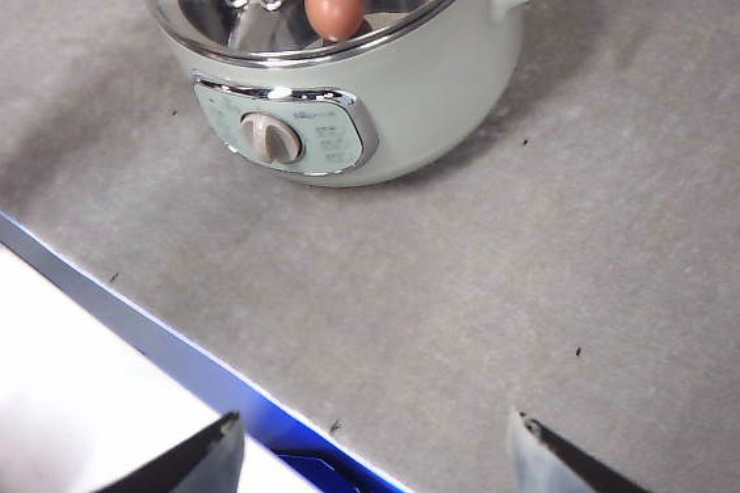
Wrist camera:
(1) If you stood beside the camera facing the same way as the lens, which side is the lid on, right or left?
Solution: Left.
(2) Would pushing the lid toward the gripper mean moving it leftward in the camera's view?
Solution: No.
